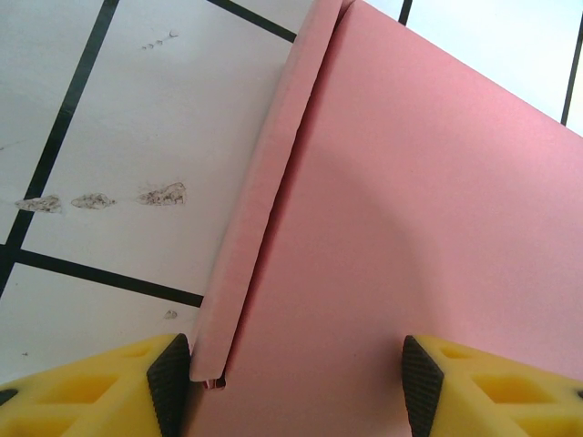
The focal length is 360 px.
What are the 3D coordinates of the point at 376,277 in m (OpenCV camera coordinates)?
(0.022, 0.015, 0.093)

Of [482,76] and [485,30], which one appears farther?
[485,30]

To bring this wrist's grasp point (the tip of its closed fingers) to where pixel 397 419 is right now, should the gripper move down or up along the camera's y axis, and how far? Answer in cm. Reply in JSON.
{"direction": "down", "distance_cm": 1.8}

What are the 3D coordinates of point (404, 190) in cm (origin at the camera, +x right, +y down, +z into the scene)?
(3.1, -0.8, 9.7)

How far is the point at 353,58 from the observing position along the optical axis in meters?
0.094

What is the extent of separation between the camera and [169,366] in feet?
0.268

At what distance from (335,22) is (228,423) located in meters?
0.102

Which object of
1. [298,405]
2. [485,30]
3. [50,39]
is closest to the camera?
[298,405]

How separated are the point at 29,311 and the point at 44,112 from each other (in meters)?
0.059

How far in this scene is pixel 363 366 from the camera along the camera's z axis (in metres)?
0.090

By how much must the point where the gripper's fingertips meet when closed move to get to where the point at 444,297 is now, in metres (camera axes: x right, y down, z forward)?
(0.042, -0.013, 0.006)

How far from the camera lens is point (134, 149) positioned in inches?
4.48

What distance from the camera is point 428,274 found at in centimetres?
9.8

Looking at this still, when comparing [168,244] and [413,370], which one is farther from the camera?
[168,244]

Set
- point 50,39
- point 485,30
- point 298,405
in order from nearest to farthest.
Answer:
point 298,405 < point 50,39 < point 485,30

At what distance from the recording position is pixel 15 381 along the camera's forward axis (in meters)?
0.067

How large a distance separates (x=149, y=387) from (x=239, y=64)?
104 mm

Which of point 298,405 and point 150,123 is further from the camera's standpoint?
point 150,123

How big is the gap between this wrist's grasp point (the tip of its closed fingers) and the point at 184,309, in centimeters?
4.3

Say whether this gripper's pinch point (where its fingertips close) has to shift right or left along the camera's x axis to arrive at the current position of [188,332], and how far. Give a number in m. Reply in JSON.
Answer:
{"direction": "left", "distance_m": 0.034}

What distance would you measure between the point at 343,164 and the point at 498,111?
0.058m

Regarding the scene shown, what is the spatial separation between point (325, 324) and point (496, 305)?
56 mm

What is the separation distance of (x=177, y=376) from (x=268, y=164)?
5.5 centimetres

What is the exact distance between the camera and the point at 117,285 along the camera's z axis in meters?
0.111

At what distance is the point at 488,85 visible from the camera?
0.109m

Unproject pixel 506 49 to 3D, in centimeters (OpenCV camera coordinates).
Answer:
(10.1, -8.0, 16.7)

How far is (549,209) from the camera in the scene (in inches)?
4.58
